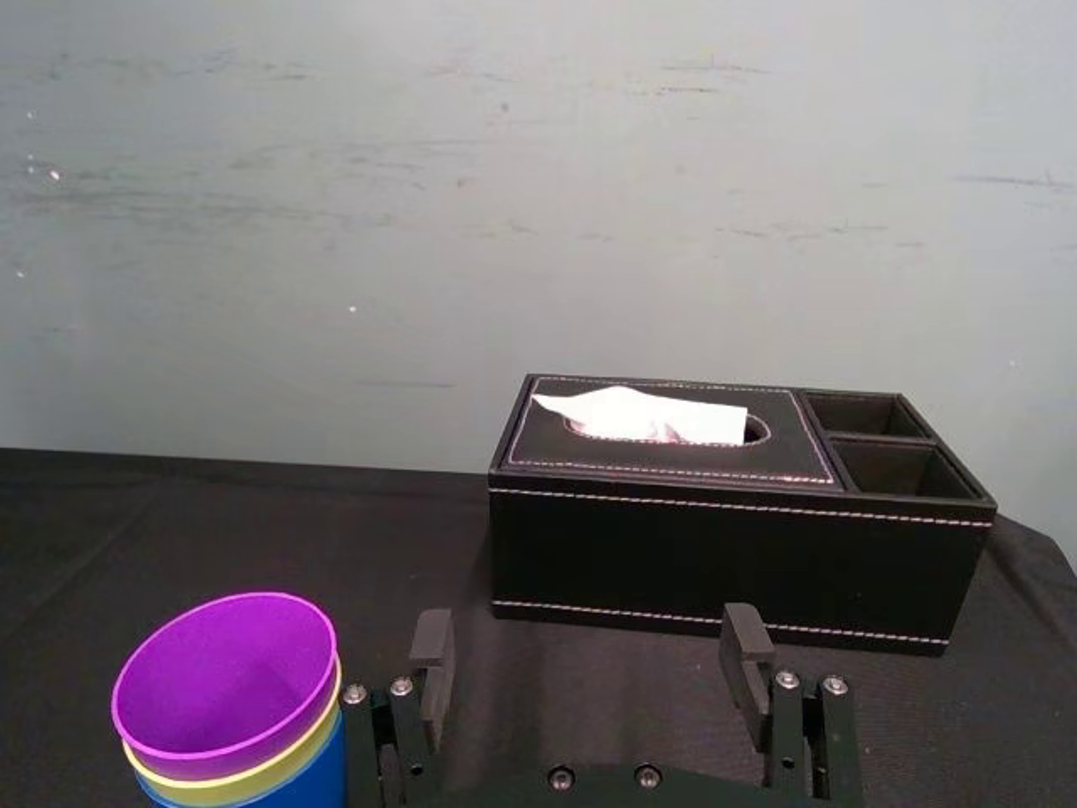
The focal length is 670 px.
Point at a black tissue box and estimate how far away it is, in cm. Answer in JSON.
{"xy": [843, 522], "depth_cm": 31.3}
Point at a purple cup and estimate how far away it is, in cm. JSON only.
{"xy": [226, 685], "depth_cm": 23.7}
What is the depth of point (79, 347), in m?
0.79
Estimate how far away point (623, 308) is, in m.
0.70
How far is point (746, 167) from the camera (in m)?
0.63
